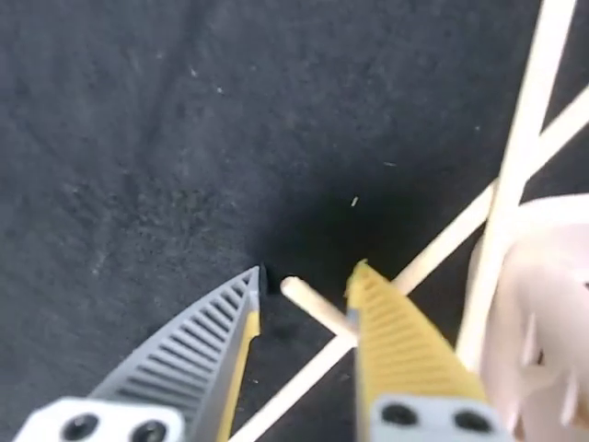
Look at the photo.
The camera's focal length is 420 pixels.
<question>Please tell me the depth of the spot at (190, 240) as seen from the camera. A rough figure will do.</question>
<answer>about 11 cm</answer>
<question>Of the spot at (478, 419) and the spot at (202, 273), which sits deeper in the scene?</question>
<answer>the spot at (202, 273)</answer>
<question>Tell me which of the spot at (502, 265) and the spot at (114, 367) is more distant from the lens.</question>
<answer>the spot at (114, 367)</answer>
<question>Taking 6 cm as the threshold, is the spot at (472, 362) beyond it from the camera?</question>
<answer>yes</answer>
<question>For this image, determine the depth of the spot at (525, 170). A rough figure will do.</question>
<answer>about 10 cm</answer>
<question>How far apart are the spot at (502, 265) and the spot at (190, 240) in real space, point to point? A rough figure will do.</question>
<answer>about 8 cm</answer>
